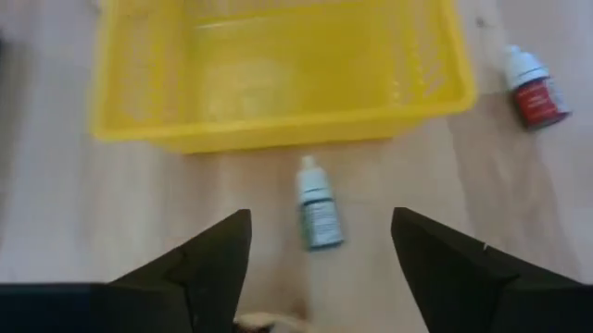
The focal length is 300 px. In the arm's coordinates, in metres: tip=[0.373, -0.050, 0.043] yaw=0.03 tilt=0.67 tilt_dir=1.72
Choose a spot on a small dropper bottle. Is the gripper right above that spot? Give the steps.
Small dropper bottle: at (319, 205)
Going straight down, the gripper lands at: (327, 234)
Error right in the image ≈ -0.004 m
Error up in the image ≈ 0.015 m
Image right, in the arm's axes = (cos(yaw), sin(yaw)) = (cos(0.03), sin(0.03)) = (1.000, 0.030)
Image up, in the arm's axes = (-sin(yaw), cos(yaw)) = (-0.030, 1.000)
Move = error right × image right + error up × image up = -0.004 × (1.000, 0.030) + 0.015 × (-0.030, 1.000) = (-0.004, 0.015) m
Goal = tip + move = (0.373, -0.050) + (-0.004, 0.015) = (0.369, -0.035) m
Distance to move = √((-0.004)² + 0.015²) = 0.016 m
Lined up (within 0.02 m)? 0.016 < 0.02, so yes
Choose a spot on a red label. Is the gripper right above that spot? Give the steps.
Red label: at (536, 91)
Going straight down, the gripper lands at: (327, 234)
Error right in the image ≈ 0.112 m
Error up in the image ≈ 0.072 m
Image right, in the arm's axes = (cos(yaw), sin(yaw)) = (cos(0.03), sin(0.03)) = (1.000, 0.030)
Image up, in the arm's axes = (-sin(yaw), cos(yaw)) = (-0.030, 1.000)
Move = error right × image right + error up × image up = 0.112 × (1.000, 0.030) + 0.072 × (-0.030, 1.000) = (0.110, 0.075) m
Goal = tip + move = (0.373, -0.050) + (0.110, 0.075) = (0.483, 0.025) m
Distance to move = √(0.110² + 0.075²) = 0.133 m
Lined up (within 0.02 m)? 0.133 ≥ 0.02, so no
